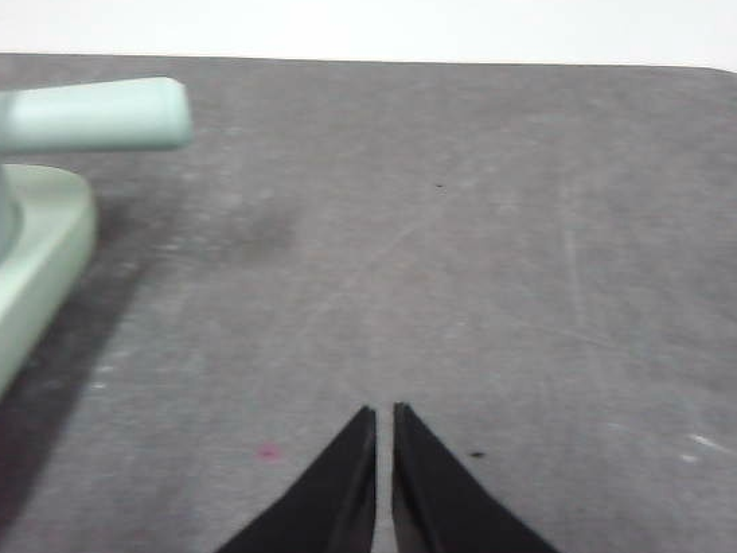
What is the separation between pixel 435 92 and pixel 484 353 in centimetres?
37.5

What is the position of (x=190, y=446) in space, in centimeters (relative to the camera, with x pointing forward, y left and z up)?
(25.9, 7.5, -7.2)

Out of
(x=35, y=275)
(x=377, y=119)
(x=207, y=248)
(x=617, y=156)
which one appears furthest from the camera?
(x=377, y=119)

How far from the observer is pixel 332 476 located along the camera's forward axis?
91 millimetres

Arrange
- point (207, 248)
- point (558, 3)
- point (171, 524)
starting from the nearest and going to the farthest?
1. point (171, 524)
2. point (207, 248)
3. point (558, 3)

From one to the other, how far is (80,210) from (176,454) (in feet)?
0.45

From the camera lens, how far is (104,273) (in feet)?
1.16

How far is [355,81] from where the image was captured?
0.62m

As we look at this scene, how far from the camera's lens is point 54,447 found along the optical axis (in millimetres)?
257

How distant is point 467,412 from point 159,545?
0.14 metres

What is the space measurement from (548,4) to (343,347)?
50.9cm

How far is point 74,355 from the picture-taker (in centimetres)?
30.1

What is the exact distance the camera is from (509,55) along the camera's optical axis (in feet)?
2.21

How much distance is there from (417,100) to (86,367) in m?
0.41

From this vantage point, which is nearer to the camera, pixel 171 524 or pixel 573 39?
pixel 171 524

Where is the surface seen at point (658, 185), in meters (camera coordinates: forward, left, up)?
(0.457, -0.219, 0.069)

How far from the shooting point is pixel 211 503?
0.24 meters

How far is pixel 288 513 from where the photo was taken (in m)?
0.08

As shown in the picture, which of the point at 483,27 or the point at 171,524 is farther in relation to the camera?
the point at 483,27

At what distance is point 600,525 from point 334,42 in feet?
1.88

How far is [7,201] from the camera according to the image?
279 mm

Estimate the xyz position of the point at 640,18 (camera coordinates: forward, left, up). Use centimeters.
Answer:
(65.0, -29.2, 27.8)

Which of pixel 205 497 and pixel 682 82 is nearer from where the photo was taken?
pixel 205 497
